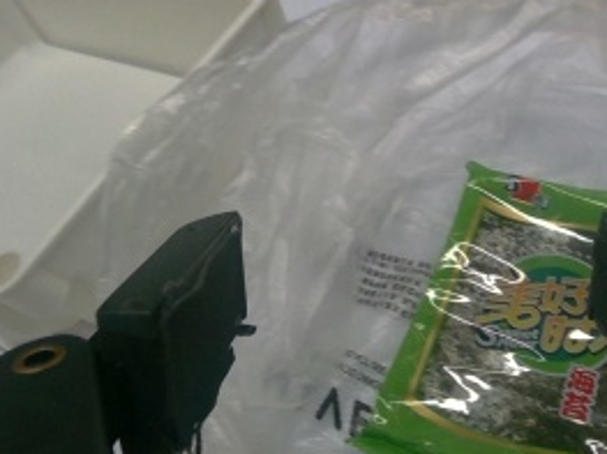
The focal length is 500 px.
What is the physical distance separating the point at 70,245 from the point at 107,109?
0.191 m

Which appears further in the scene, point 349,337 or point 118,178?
point 349,337

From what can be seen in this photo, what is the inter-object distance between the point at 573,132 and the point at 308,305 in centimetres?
16.4

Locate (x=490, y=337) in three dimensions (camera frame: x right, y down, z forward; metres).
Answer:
(0.073, 0.044, 0.190)

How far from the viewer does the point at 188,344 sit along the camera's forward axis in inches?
2.97

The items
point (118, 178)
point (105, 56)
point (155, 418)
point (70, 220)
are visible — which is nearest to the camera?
point (155, 418)

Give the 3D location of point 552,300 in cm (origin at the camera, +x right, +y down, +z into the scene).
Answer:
(9.9, 3.0, 18.9)

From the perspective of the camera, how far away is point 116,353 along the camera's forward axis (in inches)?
2.77

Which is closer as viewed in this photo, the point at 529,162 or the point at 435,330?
the point at 435,330

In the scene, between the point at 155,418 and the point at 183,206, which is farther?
the point at 183,206

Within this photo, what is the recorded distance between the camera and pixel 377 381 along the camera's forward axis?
0.698 feet

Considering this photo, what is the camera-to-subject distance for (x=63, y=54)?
16.78 inches

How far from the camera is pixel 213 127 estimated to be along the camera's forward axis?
0.187 m

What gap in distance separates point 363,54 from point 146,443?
152 mm

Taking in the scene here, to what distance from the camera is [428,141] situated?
10.20 inches

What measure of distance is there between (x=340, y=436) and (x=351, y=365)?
0.029 m

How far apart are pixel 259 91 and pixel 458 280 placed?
0.109 metres

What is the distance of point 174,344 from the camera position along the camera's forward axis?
0.071 m

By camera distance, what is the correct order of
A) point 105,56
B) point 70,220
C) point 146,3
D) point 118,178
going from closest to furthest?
point 118,178 < point 70,220 < point 146,3 < point 105,56

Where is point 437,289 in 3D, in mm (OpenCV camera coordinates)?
(56, 26, 203)

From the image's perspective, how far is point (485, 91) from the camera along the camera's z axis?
258 mm

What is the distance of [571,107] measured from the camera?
25.0 cm

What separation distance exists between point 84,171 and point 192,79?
0.618ft
